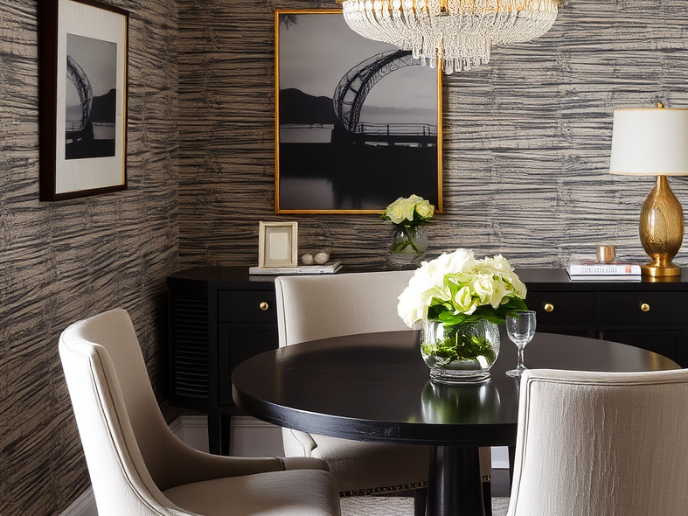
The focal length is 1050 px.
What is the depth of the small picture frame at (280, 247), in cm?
408.2
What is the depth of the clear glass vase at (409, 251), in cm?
415.6
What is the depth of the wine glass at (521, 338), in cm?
244.5
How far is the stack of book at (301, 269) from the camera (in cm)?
401.6
